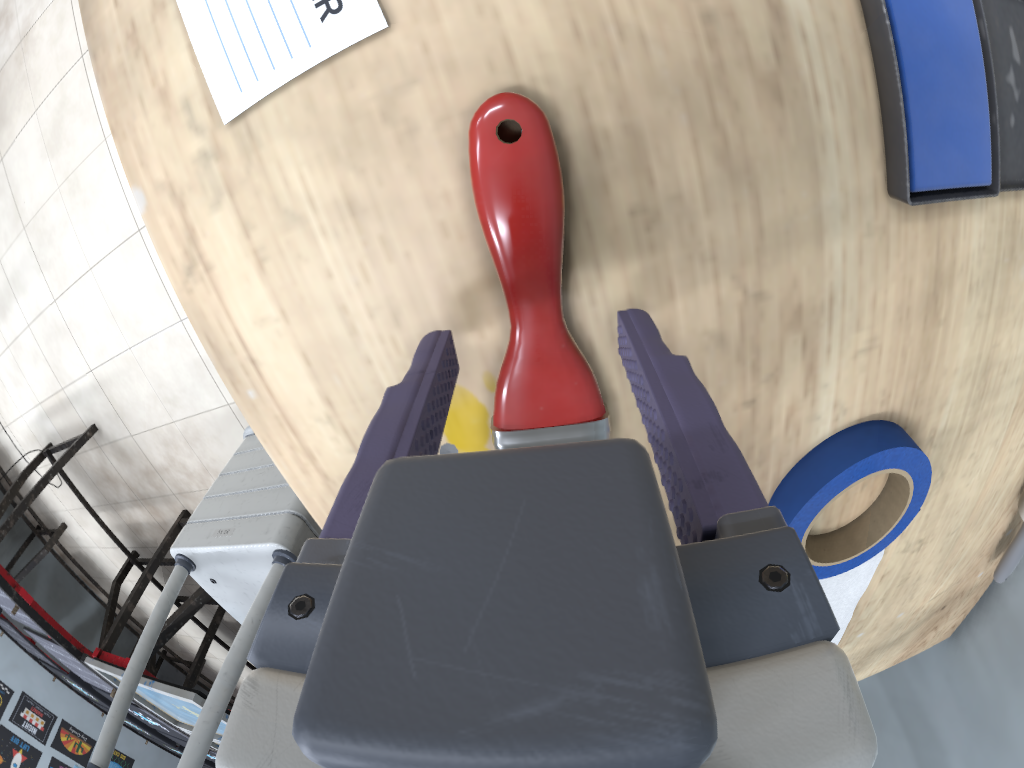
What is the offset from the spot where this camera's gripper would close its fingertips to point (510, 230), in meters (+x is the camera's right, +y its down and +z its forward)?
(-0.009, -0.036, -0.015)

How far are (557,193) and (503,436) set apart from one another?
0.331ft

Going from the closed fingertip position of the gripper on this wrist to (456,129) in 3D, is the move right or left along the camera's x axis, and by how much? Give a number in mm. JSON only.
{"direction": "left", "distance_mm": 28}

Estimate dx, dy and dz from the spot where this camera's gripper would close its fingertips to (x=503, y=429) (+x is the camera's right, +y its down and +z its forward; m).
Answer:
(-0.012, 0.035, 0.029)

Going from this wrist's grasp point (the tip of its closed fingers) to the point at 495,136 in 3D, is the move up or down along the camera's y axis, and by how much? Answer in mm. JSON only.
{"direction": "up", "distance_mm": 64}

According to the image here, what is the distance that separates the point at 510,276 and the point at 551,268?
15 mm

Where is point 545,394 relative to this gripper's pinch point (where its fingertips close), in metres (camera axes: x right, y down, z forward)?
(0.005, 0.020, 0.019)

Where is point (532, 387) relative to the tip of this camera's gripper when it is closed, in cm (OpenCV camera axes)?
(-0.1, 1.7, 1.8)

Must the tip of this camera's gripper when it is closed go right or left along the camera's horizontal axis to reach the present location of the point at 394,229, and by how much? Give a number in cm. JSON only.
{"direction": "left", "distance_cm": 5.4}

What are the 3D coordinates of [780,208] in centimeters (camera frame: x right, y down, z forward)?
(10.6, -7.0, 15.5)

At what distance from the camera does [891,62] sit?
0.346ft

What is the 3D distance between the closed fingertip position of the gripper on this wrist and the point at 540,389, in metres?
0.025

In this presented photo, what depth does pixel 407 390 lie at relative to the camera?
130 millimetres

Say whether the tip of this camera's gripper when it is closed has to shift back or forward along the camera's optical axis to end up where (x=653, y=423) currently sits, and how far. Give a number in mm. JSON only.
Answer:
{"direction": "back", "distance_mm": 54}

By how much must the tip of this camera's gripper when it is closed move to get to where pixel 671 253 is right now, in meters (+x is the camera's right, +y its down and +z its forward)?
(0.053, -0.035, 0.001)

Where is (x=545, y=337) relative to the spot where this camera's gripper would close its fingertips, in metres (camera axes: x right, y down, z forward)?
(0.004, -0.002, 0.007)

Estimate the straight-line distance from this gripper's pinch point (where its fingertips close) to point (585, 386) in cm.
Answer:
3.2

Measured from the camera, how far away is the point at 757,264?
0.552 ft

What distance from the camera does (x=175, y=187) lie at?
15.5 cm

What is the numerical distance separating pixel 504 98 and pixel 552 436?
13.2 centimetres
